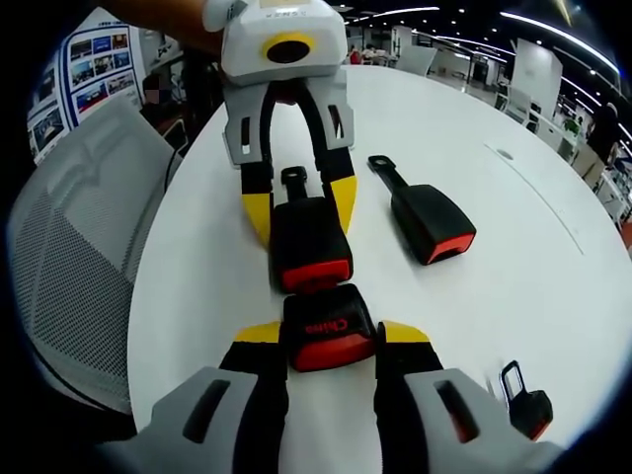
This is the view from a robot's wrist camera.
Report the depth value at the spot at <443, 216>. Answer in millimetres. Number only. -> 139
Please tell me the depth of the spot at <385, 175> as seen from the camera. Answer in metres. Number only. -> 0.20
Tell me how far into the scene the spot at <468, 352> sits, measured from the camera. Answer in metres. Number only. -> 0.10
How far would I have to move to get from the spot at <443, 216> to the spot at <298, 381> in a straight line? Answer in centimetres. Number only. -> 15
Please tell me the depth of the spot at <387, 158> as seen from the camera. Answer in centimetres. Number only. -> 22
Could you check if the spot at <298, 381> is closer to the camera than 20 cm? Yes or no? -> yes
